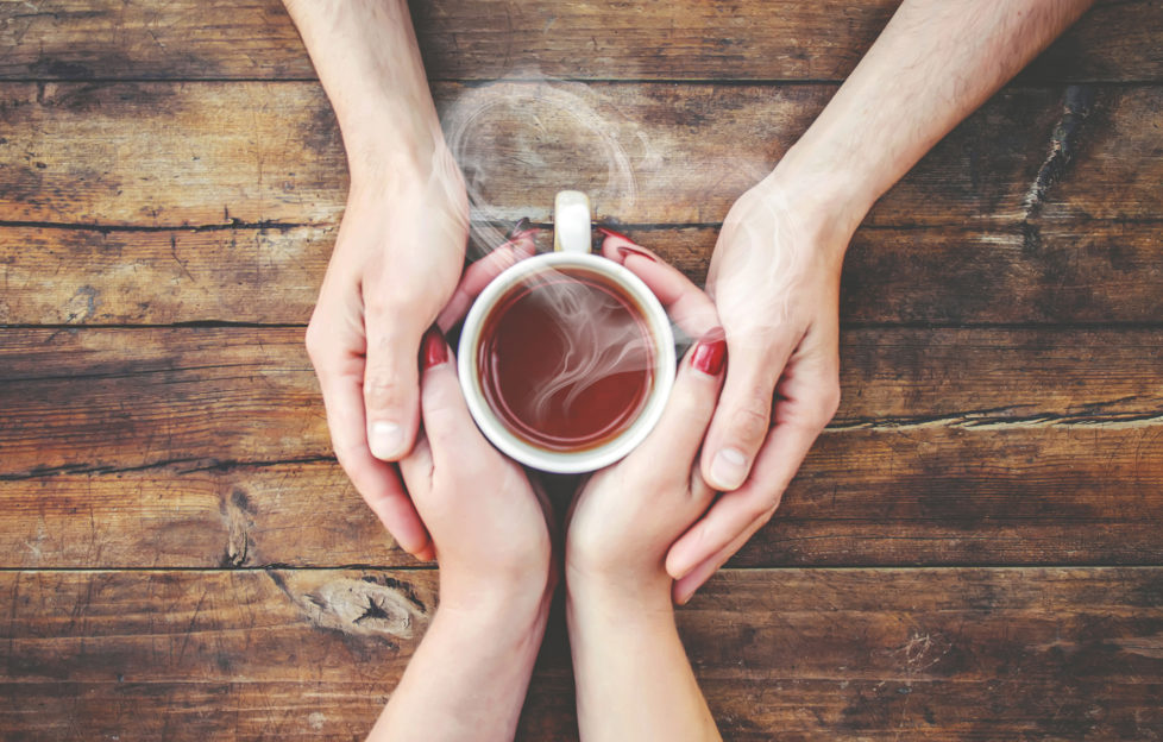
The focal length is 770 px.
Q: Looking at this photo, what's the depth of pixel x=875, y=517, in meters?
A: around 0.353m
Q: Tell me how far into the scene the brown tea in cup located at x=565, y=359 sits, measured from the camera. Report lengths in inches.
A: around 12.8in
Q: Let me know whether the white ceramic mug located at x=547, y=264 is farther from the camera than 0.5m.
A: nope
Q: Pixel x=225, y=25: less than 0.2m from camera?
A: nope
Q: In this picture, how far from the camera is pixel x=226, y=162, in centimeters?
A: around 34.2cm
